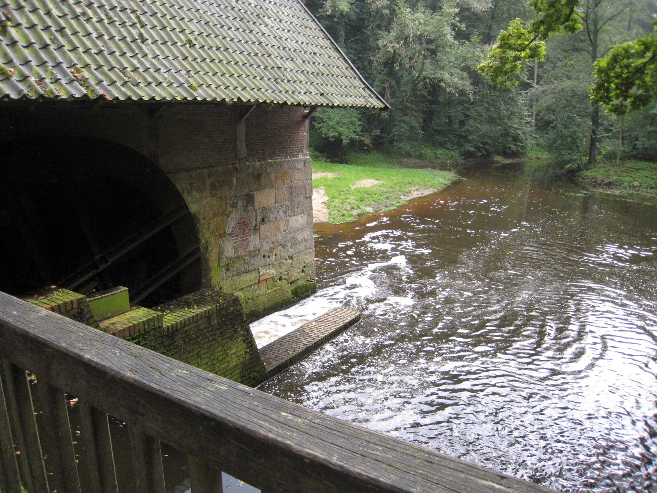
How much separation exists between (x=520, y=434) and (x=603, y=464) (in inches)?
34.4

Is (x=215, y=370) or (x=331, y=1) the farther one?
(x=331, y=1)

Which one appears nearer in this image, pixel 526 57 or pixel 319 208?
pixel 526 57

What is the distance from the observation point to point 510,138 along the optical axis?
113ft

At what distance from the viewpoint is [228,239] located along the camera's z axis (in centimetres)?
799

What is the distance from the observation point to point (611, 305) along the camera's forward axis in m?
10.1

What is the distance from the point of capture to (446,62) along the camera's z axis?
27562mm

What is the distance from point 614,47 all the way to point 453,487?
30.6 feet

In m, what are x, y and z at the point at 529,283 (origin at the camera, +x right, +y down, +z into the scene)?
(4.48, 0.82, 11.37)

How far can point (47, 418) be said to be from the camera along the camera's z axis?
1.66 metres

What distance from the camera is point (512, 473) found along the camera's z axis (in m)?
5.39

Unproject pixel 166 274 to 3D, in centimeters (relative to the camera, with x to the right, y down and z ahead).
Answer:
(-237, 41, 743)

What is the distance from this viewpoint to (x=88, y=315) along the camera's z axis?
4863mm

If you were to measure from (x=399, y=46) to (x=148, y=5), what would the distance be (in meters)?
21.7

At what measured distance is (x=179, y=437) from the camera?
1.31 metres

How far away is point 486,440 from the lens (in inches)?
230

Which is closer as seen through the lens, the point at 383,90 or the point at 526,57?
the point at 526,57

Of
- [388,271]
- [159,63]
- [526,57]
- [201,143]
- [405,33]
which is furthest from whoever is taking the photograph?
[405,33]

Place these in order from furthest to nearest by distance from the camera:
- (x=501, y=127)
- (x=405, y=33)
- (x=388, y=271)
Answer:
(x=501, y=127), (x=405, y=33), (x=388, y=271)

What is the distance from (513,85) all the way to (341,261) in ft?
18.5

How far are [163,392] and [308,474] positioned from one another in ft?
1.45

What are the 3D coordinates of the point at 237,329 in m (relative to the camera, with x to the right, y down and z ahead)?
(-1.19, 1.09, 6.70)

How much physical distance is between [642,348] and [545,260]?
5.05 metres
